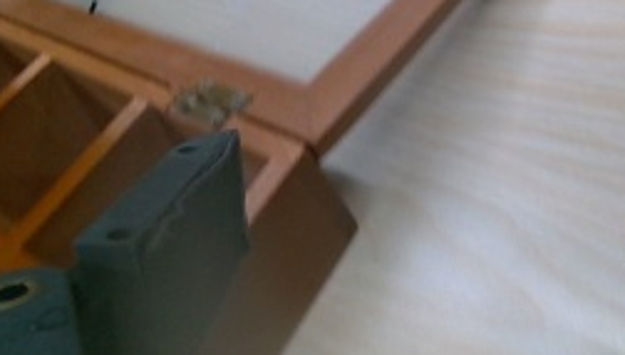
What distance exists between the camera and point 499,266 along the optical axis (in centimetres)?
16.4

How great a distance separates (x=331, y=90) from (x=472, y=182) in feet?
0.192

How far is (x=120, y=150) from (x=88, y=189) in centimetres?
1.5

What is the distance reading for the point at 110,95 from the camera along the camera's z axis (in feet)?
0.664

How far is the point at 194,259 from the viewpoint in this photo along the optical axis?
0.083 m

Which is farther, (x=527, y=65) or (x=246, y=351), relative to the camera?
(x=527, y=65)

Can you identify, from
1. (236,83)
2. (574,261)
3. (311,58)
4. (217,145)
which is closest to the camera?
(217,145)

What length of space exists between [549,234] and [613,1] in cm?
10.5

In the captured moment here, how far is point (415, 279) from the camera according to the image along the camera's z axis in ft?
0.567

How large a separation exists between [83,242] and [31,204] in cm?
17.9

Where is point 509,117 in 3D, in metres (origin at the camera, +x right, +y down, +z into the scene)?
(0.072, -0.021, 0.188)

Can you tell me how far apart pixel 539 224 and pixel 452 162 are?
0.038 metres

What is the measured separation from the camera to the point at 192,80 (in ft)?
0.605

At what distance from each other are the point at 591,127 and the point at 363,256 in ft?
0.295

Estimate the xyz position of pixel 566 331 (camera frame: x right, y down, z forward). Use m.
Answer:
(0.072, 0.044, 0.147)

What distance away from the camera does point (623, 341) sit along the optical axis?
14.0 centimetres

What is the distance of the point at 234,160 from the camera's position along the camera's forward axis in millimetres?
94

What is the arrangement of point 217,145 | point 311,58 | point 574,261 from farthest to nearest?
point 311,58 > point 574,261 > point 217,145

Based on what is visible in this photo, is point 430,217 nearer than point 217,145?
No

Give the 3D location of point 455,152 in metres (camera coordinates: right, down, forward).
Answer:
(0.052, -0.009, 0.190)

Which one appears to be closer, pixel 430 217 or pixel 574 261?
pixel 574 261

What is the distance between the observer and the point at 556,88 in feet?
0.612

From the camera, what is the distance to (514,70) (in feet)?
0.647
